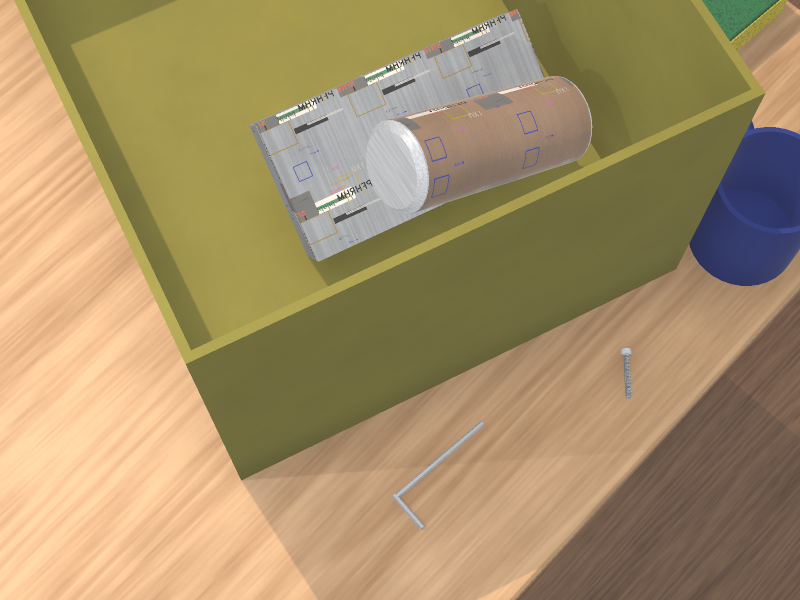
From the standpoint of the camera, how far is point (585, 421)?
0.804 meters

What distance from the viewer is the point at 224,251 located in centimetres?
84.1

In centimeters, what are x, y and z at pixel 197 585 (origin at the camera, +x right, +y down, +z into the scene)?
(-11.7, 16.4, 76.9)

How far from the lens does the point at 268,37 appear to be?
897mm

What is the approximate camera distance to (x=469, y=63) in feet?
2.665

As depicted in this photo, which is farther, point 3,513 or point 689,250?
point 689,250

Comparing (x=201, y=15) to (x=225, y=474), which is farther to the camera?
(x=201, y=15)

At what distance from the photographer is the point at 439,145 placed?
718mm

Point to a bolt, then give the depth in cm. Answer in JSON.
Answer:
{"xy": [627, 375], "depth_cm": 81.0}

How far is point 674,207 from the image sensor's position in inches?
28.53

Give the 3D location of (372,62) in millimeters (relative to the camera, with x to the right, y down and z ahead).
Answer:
(-18, -158, 890)

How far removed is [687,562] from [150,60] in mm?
1063

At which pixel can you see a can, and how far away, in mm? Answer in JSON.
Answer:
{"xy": [477, 143], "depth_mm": 733}

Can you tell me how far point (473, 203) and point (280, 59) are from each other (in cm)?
16.5

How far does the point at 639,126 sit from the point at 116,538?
0.389 m

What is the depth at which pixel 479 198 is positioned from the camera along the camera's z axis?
854mm

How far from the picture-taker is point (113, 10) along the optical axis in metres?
0.904

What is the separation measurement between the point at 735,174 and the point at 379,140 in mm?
244

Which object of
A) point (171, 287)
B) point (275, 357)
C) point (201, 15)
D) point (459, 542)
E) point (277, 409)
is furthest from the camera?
point (201, 15)
